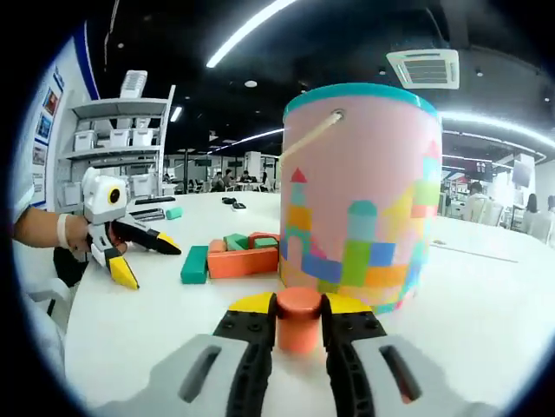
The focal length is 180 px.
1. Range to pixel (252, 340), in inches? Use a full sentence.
Pixel (252, 340) has a depth from the camera of 2.3 inches.
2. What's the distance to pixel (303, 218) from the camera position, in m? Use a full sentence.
Pixel (303, 218) sits 0.156 metres from the camera.
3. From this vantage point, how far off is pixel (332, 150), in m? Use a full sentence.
Measured from the camera, pixel (332, 150) is 0.127 metres away.
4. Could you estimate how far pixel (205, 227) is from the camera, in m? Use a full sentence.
Relative to the camera, pixel (205, 227) sits at a depth of 0.414 metres.
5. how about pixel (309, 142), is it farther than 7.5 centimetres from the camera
Yes.
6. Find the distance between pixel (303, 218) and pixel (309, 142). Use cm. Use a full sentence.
The segment joining pixel (303, 218) and pixel (309, 142) has a length of 6.4 centimetres.
